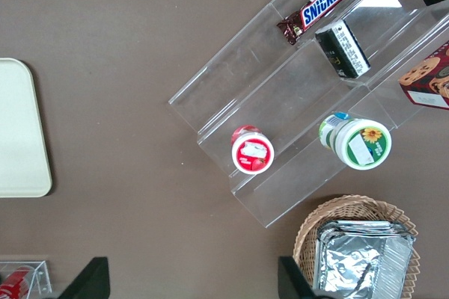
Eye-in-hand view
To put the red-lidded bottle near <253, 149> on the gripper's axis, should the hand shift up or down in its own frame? Up.
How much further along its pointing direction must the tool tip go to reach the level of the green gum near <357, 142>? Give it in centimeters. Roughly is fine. Roughly 16 cm.
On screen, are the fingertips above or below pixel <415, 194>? Below.
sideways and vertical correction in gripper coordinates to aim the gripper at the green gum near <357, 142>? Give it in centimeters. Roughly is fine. Right 16 cm / up 5 cm.
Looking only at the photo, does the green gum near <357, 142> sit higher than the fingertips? Yes.
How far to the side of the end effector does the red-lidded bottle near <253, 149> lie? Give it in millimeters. Right 61 mm.
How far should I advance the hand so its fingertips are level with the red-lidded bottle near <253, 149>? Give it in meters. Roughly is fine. Roughly 0.23 m.
